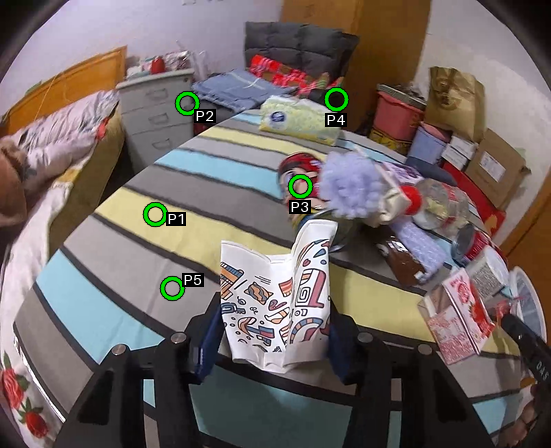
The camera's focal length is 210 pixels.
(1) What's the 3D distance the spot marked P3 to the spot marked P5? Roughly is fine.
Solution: 12 centimeters.
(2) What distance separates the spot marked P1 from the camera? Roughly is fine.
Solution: 17 centimeters.
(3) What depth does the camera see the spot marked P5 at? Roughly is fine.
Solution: 13 centimeters.
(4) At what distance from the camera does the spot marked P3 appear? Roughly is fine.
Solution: 16 centimeters.
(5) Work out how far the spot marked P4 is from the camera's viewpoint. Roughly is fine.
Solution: 65 centimeters.
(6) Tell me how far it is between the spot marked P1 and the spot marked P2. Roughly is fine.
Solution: 98 centimeters.
